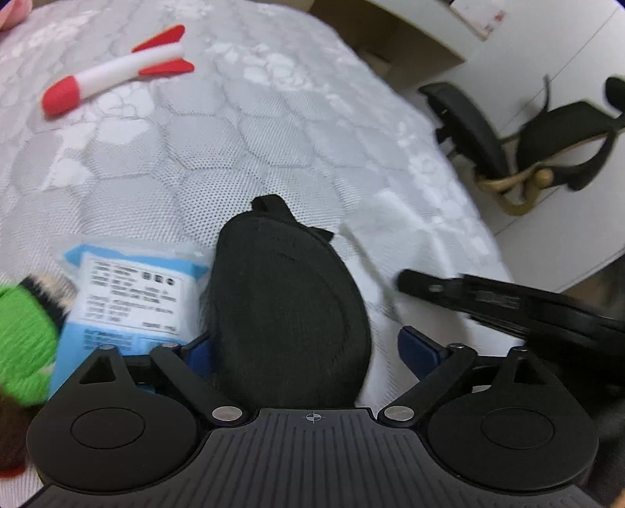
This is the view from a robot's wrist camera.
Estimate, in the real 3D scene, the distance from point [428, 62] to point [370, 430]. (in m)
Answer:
1.640
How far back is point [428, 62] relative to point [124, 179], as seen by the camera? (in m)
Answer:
1.000
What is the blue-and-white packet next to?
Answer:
The blue-and-white packet is next to the black fabric item.
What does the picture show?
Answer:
A gripper is over a pale quilted surface with a black fabric item, a blue-and-white packet, a red-and-white rocket-shaped toy and other items on it.
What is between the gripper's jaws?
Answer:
A black fabric item.
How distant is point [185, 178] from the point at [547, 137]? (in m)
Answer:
1.084
